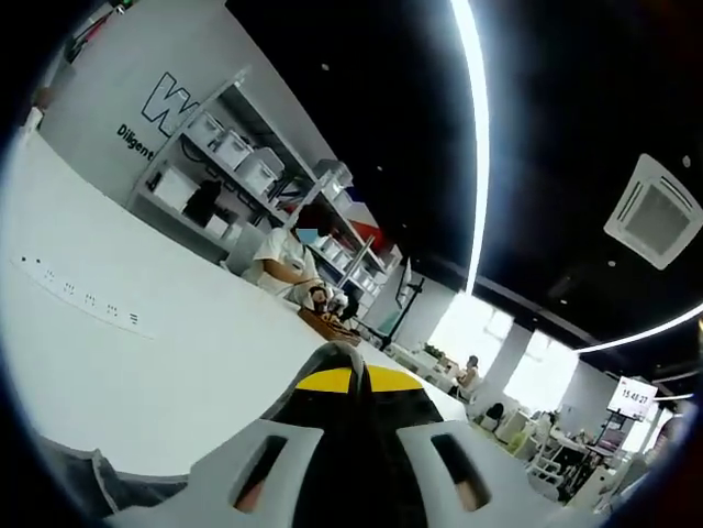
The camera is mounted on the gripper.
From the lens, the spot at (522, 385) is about 12.9 ft away.
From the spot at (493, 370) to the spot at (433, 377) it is 10.6 ft.
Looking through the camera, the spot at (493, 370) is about 14.4 ft away.
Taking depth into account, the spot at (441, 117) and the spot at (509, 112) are 2.3 ft apart.
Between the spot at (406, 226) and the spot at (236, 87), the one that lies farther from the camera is the spot at (406, 226).
